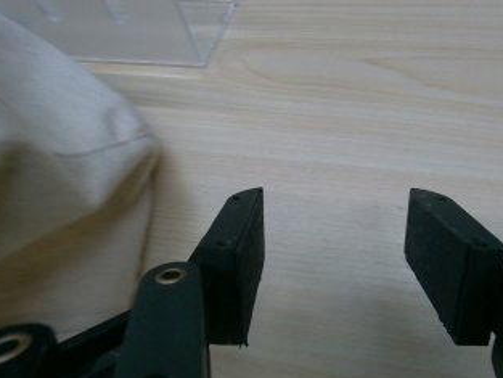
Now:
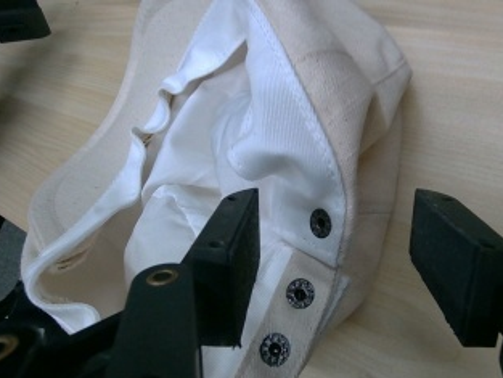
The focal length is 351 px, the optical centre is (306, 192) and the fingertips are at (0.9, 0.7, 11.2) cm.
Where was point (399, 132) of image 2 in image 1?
[145, 216]
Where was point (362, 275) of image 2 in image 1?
out of view
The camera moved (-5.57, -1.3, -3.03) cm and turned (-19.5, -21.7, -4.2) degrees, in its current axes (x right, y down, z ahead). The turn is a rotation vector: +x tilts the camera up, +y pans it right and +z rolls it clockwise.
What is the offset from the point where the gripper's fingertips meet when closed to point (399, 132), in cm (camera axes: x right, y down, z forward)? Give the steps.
In image 1: (145, 216)
Lens distortion: small
Without the rotation = (145, 216) rotated by (19.5, 21.7, 4.2) degrees = (289, 89)
Disparity in x = 289 − 399 = -110 px
Pixels from centre = 289 − 306 = -17 px
Depth = (focal length × move right − pixels from centre × move ahead) / disparity = (351 × (-5.57) − (-17) × (-3.03)) / (-110) = (-1955.07 − 51.51) / (-110) = -2006.58 / (-110) = 18.2 cm
Right of the camera = (x − centre x) × depth / focal length = (399 − 306) × 18.2 / 351 = 4.8 cm
Down from the camera = (y − centre y) × depth / focal length = (132 − 192) × 18.2 / 351 = -3.1 cm
Offset = (right, down, depth) − fingertips = (4.8, -3.1, 18.2) − (0.9, 0.7, 11.2) = (3.9, -3.8, 7.0) cm
Is that point where the fingertips would close? no
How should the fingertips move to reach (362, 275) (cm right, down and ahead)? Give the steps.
In image 1: out of view, so can't triangulate
Depth ≈ 16.1 cm
Right of the camera = (x − centre x) × depth / focal length = (362 − 306) × 16.1 / 351 = 2.6 cm
Down from the camera = (y − centre y) × depth / focal length = (275 − 192) × 16.1 / 351 = 3.8 cm
Offset = (right, down, depth) − fingertips = (2.6, 3.8, 16.1) − (0.9, 0.7, 11.2) = (1.7, 3.1, 4.9) cm
Is that point where the fingertips would close? no
